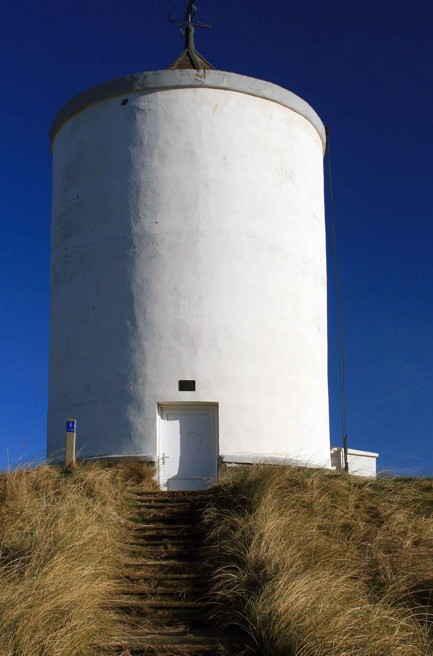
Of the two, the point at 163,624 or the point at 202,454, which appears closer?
the point at 163,624

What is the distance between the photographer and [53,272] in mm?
15477

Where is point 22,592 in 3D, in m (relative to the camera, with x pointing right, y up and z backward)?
(-1.79, -2.44, -6.60)

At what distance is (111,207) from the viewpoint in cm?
1446

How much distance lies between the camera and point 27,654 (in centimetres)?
579

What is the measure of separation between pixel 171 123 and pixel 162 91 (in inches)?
29.5

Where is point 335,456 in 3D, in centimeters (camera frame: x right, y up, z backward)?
(267, -287, -1602)

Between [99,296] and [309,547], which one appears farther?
[99,296]

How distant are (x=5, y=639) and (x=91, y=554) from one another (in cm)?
233

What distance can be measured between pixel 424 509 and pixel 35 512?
5577 millimetres

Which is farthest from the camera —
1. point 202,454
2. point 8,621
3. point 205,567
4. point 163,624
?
point 202,454

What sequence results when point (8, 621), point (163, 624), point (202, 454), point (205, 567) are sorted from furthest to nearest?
point (202, 454)
point (205, 567)
point (163, 624)
point (8, 621)

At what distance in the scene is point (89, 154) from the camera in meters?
15.0

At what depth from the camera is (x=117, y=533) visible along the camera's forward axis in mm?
9648

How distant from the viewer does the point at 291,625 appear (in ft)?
20.4

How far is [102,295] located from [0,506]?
5.73 metres

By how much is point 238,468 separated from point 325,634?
687 centimetres

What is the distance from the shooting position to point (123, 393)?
13.6 m

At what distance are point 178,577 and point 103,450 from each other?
543 centimetres

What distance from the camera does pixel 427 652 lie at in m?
6.17

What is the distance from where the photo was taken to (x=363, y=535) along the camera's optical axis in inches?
360

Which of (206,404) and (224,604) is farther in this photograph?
(206,404)

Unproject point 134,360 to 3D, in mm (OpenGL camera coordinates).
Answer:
(-1564, -621, -13656)
